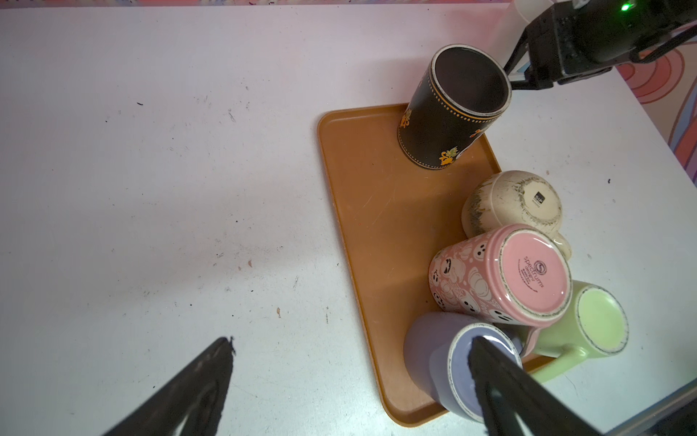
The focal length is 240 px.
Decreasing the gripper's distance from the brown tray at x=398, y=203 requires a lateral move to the right.
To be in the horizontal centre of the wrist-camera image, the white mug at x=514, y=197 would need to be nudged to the left.
